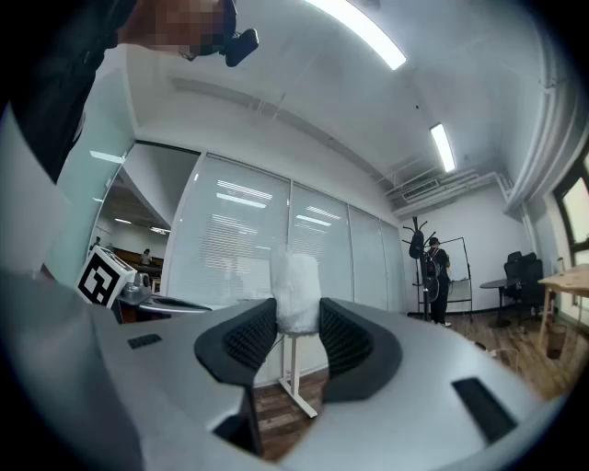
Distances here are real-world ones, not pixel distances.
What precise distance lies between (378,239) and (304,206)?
5.754 ft

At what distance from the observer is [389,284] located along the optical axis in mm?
2388

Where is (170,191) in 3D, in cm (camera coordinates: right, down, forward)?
(-127.0, -41.3, 107.6)

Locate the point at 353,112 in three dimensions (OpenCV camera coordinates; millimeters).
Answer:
(840, -1801, 1607)

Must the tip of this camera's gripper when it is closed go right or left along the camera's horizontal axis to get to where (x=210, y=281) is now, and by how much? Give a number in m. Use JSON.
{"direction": "left", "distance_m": 0.738}

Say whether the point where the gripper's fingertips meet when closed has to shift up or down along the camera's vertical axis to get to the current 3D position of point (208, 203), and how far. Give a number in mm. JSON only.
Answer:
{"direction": "up", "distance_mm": 333}

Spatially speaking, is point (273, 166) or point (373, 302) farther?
point (373, 302)

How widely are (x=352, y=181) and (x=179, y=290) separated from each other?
9.782 ft

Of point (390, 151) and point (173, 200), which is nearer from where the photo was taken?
point (173, 200)

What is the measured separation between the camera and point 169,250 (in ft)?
2.975

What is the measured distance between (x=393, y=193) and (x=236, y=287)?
13.131 ft

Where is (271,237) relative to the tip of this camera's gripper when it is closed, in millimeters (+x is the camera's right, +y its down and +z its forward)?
(-269, -3, 1320)

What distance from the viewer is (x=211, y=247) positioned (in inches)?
43.82

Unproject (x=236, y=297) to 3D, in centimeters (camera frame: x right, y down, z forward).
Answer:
(-53.9, 57.6, 111.6)

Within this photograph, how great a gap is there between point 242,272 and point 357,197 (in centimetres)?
231.4

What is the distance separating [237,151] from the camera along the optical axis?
4.802 feet

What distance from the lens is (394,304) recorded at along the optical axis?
2.351m

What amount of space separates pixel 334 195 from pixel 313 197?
0.415 meters

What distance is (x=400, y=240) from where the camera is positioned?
3120mm

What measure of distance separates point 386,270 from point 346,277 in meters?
1.212

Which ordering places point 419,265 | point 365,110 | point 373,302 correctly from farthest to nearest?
1. point 419,265
2. point 373,302
3. point 365,110

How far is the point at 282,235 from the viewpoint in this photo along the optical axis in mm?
1502

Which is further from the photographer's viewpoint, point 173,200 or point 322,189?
point 322,189

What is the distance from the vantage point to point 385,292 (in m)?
2.249

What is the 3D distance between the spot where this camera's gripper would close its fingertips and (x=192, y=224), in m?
1.342

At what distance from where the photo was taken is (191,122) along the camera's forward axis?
1.218m

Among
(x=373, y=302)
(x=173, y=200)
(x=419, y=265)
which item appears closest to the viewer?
(x=173, y=200)
